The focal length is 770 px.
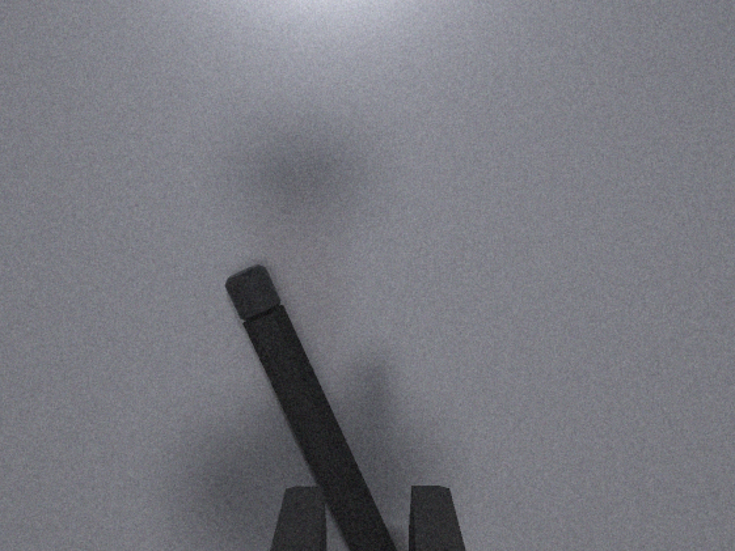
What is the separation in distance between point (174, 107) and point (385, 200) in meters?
0.043

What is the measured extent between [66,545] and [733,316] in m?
0.141

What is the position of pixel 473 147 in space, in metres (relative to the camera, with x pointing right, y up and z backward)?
(0.020, 0.025, -0.148)

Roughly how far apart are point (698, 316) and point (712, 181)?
0.027 metres

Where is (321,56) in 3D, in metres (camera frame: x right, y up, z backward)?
(-0.009, 0.041, -0.143)

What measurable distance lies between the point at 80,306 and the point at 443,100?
0.080 metres

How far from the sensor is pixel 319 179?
0.146 meters

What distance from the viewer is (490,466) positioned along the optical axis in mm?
157

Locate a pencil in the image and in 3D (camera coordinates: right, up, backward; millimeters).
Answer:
(313, 422), at (-10, -27, -144)

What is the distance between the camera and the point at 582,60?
0.147m

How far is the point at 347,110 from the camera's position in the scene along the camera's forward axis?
14.5 cm

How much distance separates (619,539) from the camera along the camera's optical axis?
161 mm

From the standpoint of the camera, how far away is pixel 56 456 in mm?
149

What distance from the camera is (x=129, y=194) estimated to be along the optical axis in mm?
144

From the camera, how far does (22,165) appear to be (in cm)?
14.1
